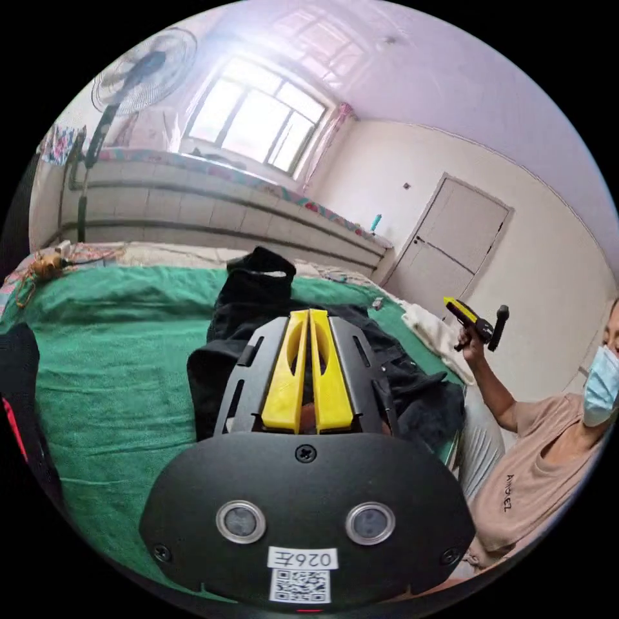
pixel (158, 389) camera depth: 19.6 centimetres
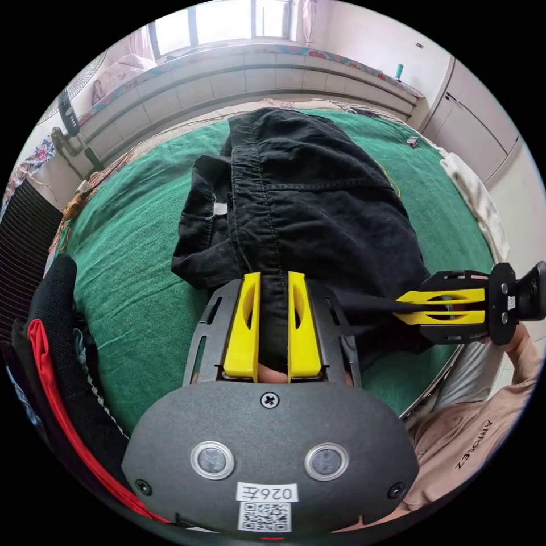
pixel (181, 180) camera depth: 25.6 centimetres
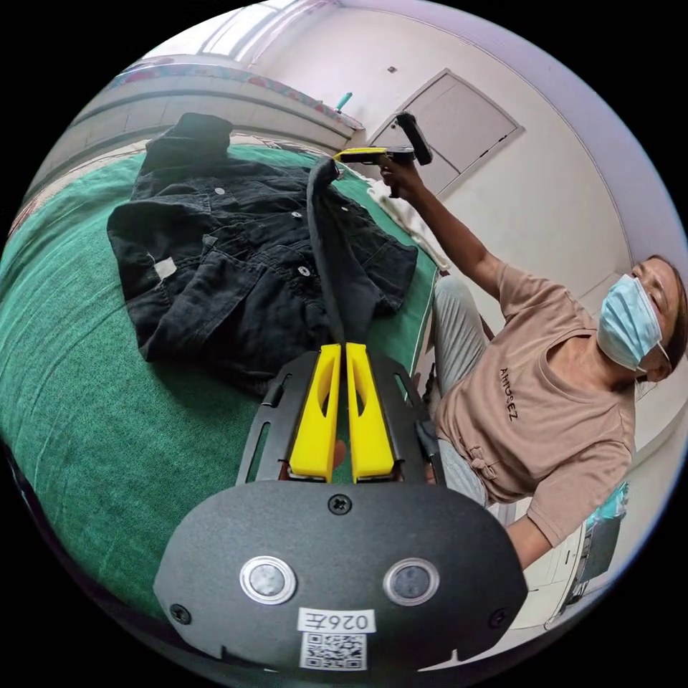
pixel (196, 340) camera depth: 13.2 centimetres
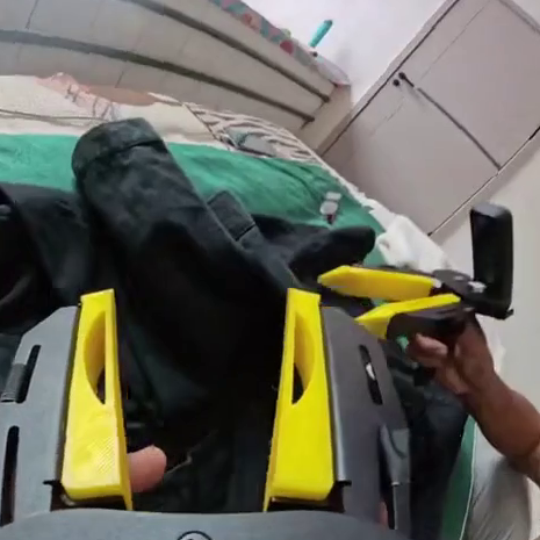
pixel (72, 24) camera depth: 79.1 centimetres
